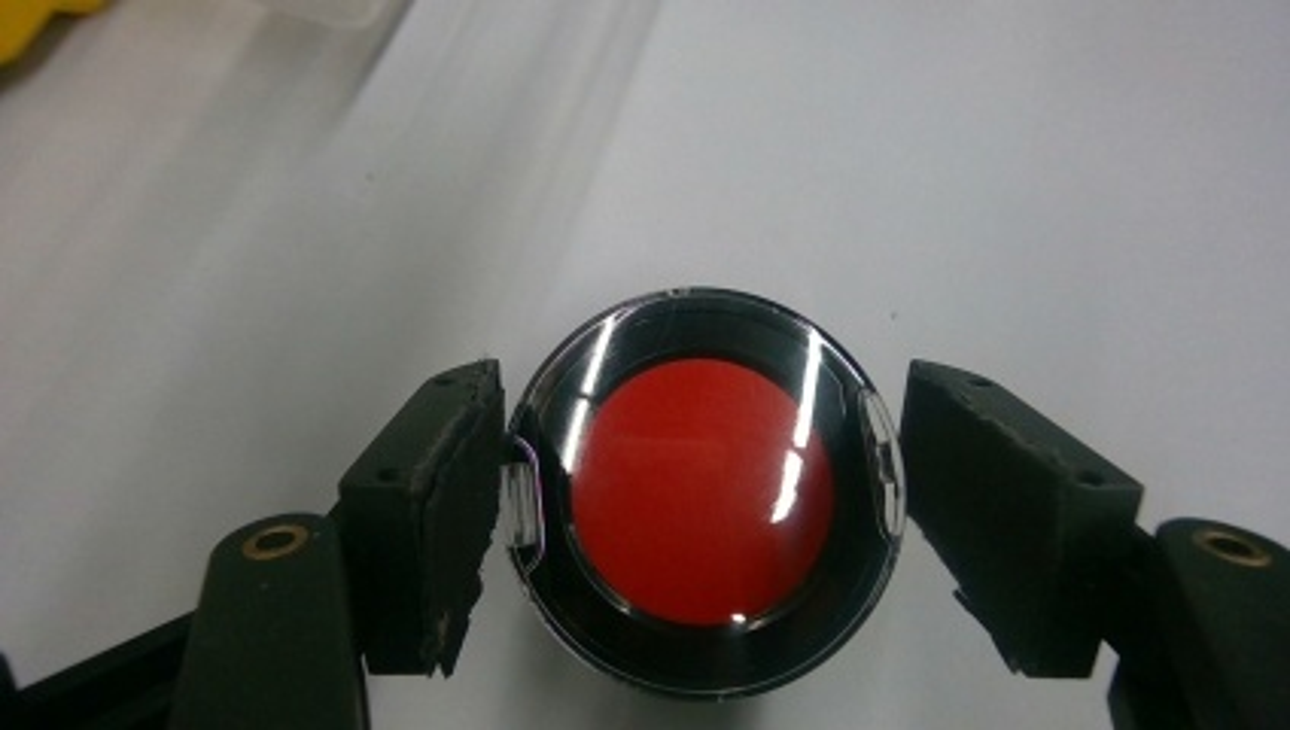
How wide must the gripper open to fit around the round red-topped disc at (692, 494)? No need to be exact.

~34 mm

i need the depth for the round red-topped disc at (692, 494)
No need to be exact.

~87 mm

